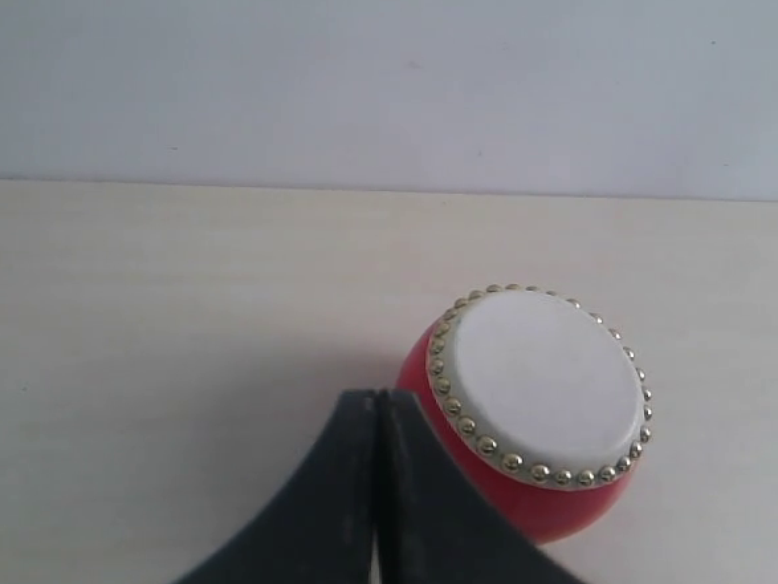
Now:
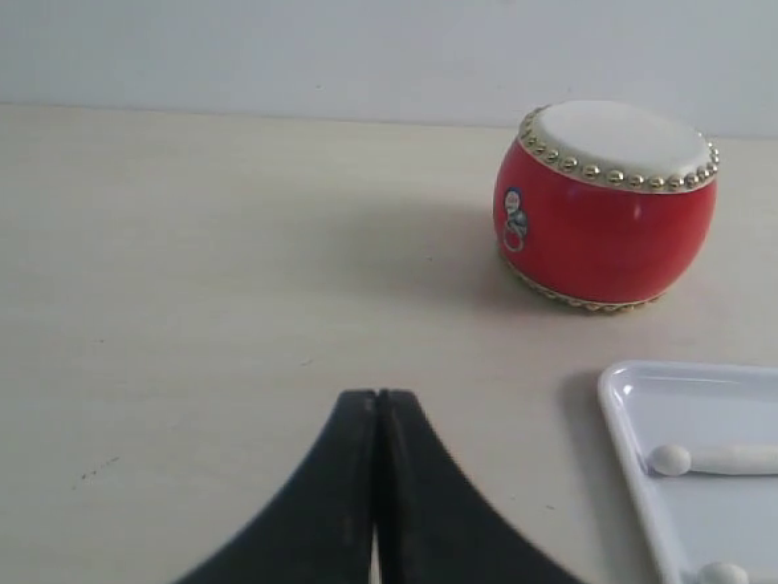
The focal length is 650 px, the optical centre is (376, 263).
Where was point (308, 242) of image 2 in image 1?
[163, 448]
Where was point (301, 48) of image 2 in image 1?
[146, 112]
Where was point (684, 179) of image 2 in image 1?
[615, 467]
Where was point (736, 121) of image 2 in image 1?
[645, 184]
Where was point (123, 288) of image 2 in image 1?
out of view
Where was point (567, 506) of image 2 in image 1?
out of view
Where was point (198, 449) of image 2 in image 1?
out of view
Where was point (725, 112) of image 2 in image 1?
[636, 176]
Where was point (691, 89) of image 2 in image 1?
[605, 157]
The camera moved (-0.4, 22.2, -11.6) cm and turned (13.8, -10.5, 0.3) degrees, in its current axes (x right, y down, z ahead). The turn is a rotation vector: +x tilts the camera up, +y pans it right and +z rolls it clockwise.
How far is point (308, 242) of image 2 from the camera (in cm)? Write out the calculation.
Same point in image 1: (163, 448)
Lens distortion: small
Corrected for the turn = (163, 448) rotated by (-13.8, 10.5, -0.3) degrees = (276, 622)
Parallax in y = 622 − 242 = 380 px
Pixels from centre = 622 − 263 = 359 px
Depth = (focal length × move down − pixels from centre × move ahead) ÷ parallax = (650 × 22.2 − 359 × (-11.6)) ÷ 380 = (14430 − (-4164.4)) ÷ 380 = 18594.4 ÷ 380 = 48.9 cm
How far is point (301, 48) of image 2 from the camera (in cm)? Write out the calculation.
Same point in image 1: (146, 112)
Lens distortion: small
Corrected for the turn = (146, 112) rotated by (-13.8, 10.5, -0.3) degrees = (277, 276)
Parallax in y = 276 − 48 = 228 px
Pixels from centre = 276 − 263 = 13 px
Depth = (focal length × move down − pixels from centre × move ahead) ÷ parallax = (650 × 22.2 − 13 × (-11.6)) ÷ 228 = (14430 − (-150.8)) ÷ 228 = 14580.8 ÷ 228 = 64.0 cm
